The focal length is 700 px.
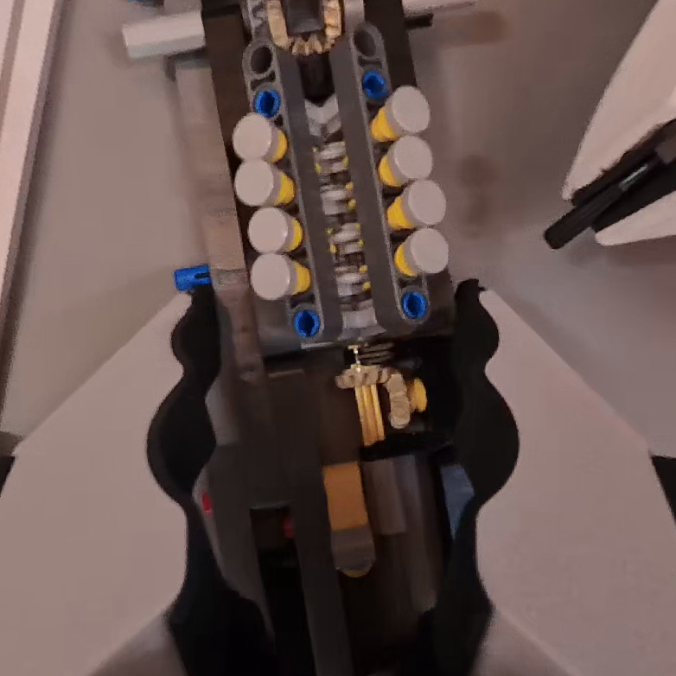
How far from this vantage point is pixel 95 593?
0.072 meters

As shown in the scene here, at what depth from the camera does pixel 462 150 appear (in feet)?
0.534

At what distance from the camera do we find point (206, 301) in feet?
0.415

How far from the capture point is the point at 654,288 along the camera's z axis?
0.538 ft
